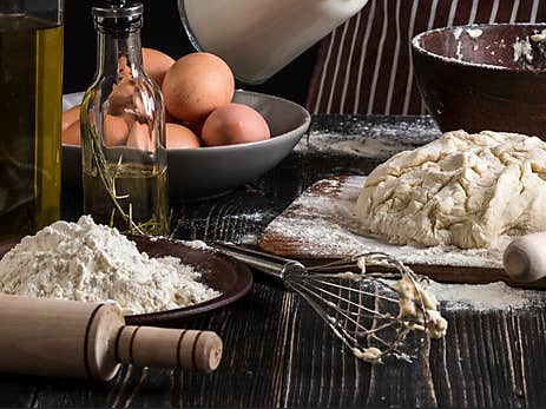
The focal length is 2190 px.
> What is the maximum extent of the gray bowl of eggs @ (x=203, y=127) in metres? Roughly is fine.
0.2
